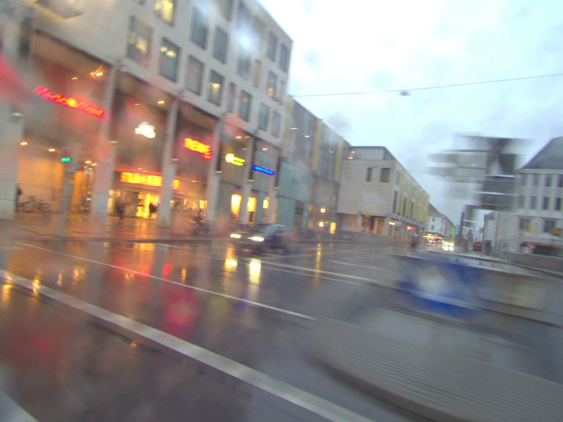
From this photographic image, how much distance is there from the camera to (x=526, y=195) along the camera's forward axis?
5272cm

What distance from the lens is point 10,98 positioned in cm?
1636

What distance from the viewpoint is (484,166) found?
6616 mm

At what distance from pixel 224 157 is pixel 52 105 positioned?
1689 centimetres

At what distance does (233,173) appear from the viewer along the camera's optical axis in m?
37.3

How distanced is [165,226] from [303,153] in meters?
30.3

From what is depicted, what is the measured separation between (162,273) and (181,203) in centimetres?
1105

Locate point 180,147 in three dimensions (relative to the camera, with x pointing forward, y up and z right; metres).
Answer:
(30.46, 5.39, -8.87)

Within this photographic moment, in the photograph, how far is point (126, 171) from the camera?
31869mm

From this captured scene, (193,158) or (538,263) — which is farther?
(538,263)

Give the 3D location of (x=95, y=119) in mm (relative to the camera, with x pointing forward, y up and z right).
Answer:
(23494, 6009, -12682)

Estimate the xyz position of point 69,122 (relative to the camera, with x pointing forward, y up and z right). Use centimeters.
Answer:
(2209, 549, -1365)

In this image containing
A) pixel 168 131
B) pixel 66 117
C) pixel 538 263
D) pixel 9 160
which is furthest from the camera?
pixel 538 263

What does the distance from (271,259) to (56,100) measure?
14321mm

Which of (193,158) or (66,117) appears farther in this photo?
(193,158)

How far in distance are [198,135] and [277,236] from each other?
60.6ft

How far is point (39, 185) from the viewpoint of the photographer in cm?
2335

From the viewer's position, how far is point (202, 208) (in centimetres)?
3526

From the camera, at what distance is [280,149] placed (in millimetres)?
38672

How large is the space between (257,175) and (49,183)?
2219 cm

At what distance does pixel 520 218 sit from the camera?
53068 mm

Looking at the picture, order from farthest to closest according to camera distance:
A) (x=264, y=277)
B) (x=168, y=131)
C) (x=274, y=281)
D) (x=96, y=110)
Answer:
(x=168, y=131), (x=96, y=110), (x=264, y=277), (x=274, y=281)

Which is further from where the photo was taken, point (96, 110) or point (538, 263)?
point (538, 263)
